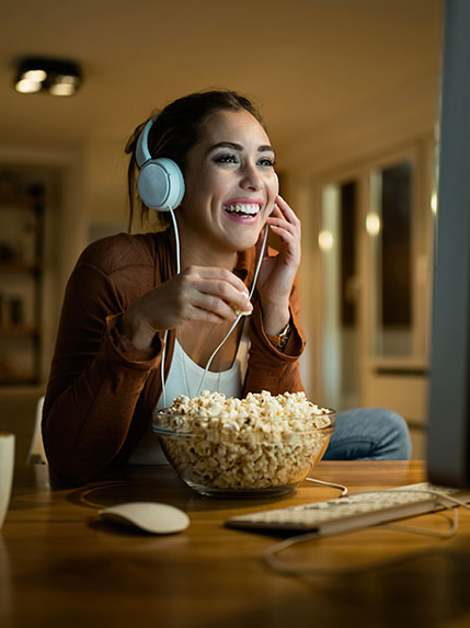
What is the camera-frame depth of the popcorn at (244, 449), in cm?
82.3
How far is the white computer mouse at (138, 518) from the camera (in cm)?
68.8
